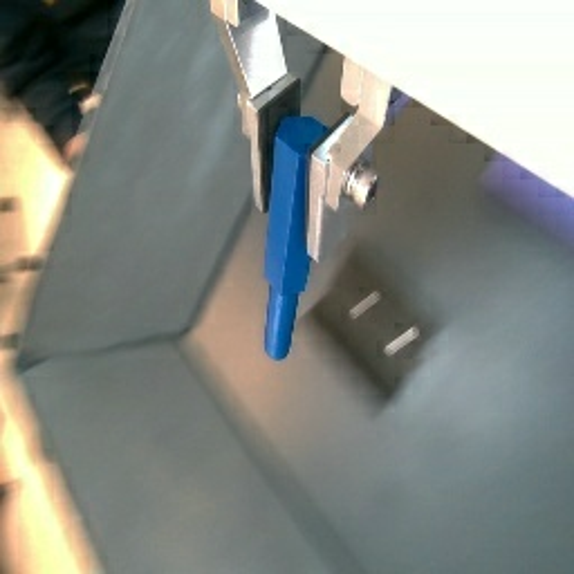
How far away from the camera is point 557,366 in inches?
13.04

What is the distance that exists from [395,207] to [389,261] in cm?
4.7

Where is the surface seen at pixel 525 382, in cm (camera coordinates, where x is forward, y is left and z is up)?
(34.1, -24.2, -7.1)

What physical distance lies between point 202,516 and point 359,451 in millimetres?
199

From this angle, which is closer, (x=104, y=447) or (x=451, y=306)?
(x=451, y=306)

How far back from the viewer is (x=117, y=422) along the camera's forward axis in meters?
0.465

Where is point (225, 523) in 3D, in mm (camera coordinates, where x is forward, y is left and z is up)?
(423, 67, -216)

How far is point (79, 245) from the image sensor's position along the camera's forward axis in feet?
1.411

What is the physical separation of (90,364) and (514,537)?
0.534 m

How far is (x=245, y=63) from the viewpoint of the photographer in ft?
0.396

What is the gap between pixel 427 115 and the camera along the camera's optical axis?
0.395m

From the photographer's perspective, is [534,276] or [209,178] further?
[209,178]

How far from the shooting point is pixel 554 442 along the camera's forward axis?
32.9cm

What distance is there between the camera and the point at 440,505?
1.210ft

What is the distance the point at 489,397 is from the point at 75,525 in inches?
18.54

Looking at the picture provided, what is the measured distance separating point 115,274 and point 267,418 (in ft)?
0.817

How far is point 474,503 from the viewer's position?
35.5 cm

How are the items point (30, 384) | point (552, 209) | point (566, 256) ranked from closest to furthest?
point (552, 209)
point (566, 256)
point (30, 384)

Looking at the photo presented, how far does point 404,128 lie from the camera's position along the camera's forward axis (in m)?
0.404

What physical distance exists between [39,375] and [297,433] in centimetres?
35.5

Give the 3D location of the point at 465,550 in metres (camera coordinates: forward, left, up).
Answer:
(0.357, -0.190, -0.204)

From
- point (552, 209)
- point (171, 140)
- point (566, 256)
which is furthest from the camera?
point (171, 140)

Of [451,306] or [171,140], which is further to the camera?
[171,140]
